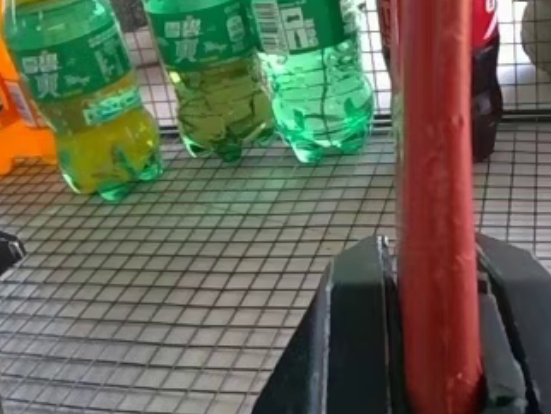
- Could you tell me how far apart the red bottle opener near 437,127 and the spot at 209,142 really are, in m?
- Roughly 0.359 m.
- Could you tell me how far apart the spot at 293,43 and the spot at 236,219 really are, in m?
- Roughly 0.098 m.
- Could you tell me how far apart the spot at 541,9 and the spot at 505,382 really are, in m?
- Roughly 0.396 m.
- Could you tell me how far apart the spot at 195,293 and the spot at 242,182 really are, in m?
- Roughly 0.101 m.
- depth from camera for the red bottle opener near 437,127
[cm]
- Roughly 5.8 cm.
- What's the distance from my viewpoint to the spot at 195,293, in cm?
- Roughly 31.6 cm.
